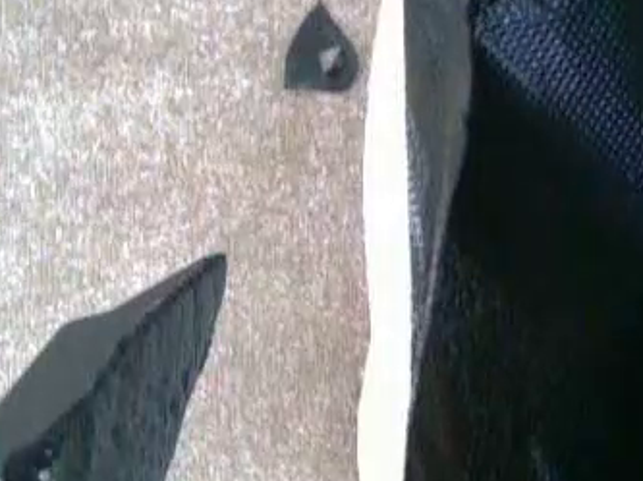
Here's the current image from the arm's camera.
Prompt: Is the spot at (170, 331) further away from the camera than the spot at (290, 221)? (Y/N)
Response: N.

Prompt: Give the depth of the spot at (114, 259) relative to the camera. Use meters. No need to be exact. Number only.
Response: 0.36

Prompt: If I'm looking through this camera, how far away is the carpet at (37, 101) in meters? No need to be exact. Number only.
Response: 0.38

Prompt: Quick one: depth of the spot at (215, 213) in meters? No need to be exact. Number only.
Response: 0.37

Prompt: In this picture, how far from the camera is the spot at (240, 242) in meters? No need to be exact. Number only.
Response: 0.37

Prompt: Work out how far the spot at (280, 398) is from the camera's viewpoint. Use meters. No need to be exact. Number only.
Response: 0.35

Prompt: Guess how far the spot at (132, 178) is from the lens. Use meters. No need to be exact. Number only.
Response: 0.38

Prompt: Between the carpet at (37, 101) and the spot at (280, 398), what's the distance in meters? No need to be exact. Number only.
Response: 0.19

